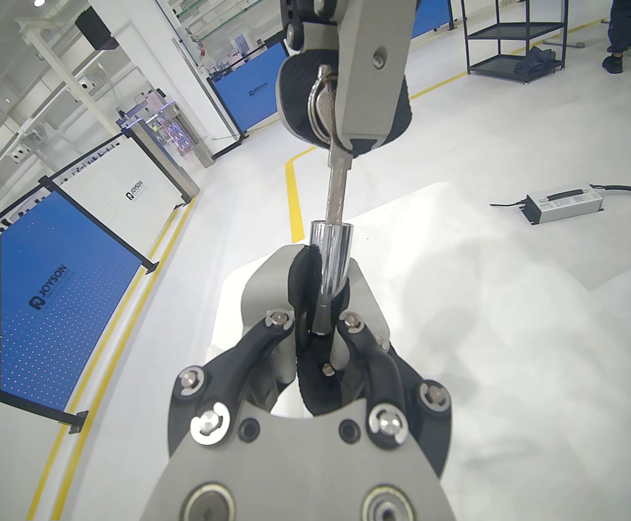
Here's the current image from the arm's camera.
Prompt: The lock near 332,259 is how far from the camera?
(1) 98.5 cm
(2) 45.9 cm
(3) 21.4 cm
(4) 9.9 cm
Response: (4) 9.9 cm

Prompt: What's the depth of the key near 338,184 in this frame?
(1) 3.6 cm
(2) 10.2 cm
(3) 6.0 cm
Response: (2) 10.2 cm

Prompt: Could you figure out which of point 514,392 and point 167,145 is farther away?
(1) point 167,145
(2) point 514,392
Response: (1) point 167,145

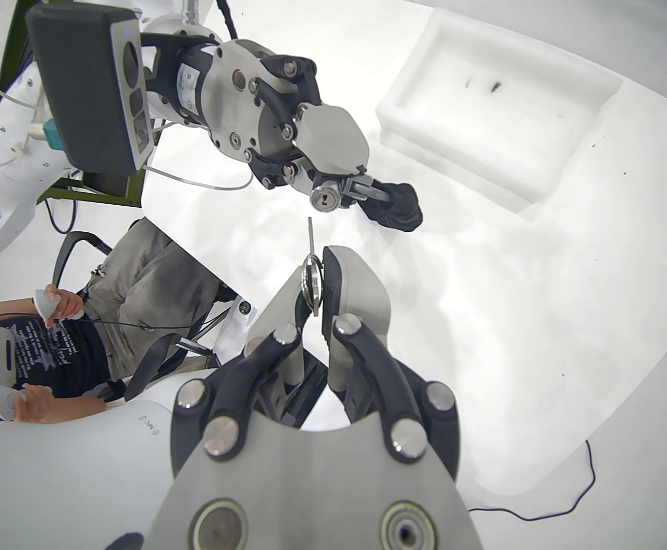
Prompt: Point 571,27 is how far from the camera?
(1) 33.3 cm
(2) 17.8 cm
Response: (1) 33.3 cm

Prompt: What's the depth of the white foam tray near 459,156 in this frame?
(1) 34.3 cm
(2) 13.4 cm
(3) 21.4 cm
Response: (1) 34.3 cm

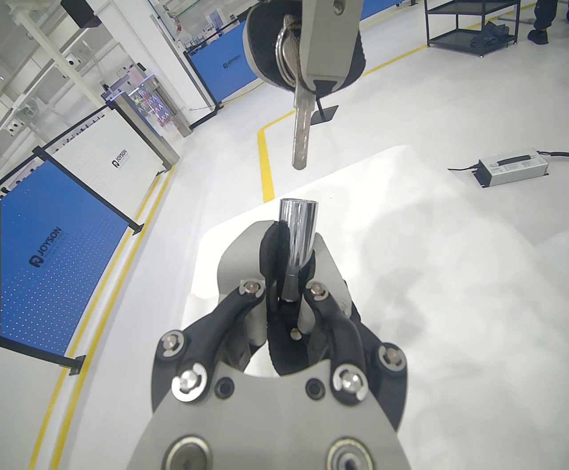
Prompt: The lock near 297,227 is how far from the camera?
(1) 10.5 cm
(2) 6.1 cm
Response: (1) 10.5 cm

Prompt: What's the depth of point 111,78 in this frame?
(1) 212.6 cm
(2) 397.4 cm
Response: (2) 397.4 cm

